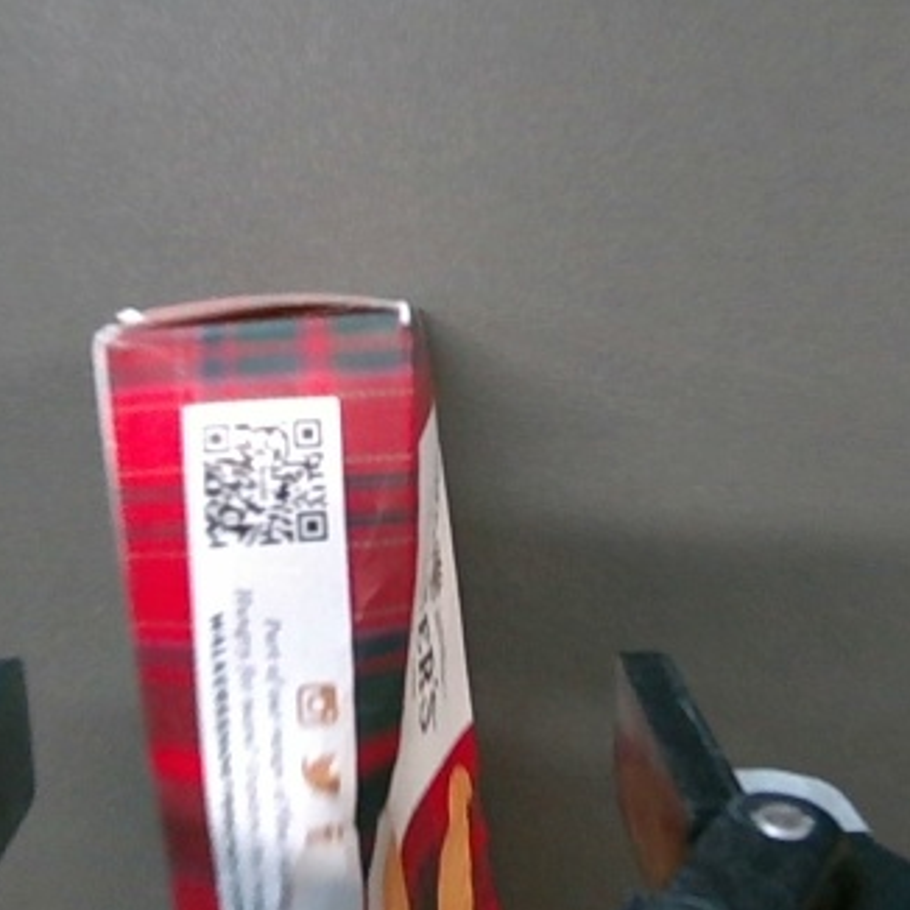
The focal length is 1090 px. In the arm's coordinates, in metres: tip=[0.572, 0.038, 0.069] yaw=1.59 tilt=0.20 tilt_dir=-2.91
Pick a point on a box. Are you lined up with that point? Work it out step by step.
Box: at (302, 615)
Going straight down, the gripper lands at: (312, 668)
Gap right in the image ≈ 0.002 m
Gap up in the image ≈ 0.017 m
Image right, in the arm's axes = (cos(yaw), sin(yaw)) = (cos(1.59), sin(1.59)) = (-0.019, 1.000)
Image up, in the arm's axes = (-sin(yaw), cos(yaw)) = (-1.000, -0.019)
Move = gap right × image right + gap up × image up = 0.002 × (-0.019, 1.000) + 0.017 × (-1.000, -0.019) = (-0.017, 0.002) m
New position = tip + move = (0.572, 0.038) + (-0.017, 0.002) = (0.555, 0.040) m
Length of the move = √((-0.017)² + 0.002²) = 0.017 m
Lined up (within 0.02 m)? 0.017 < 0.02, so yes
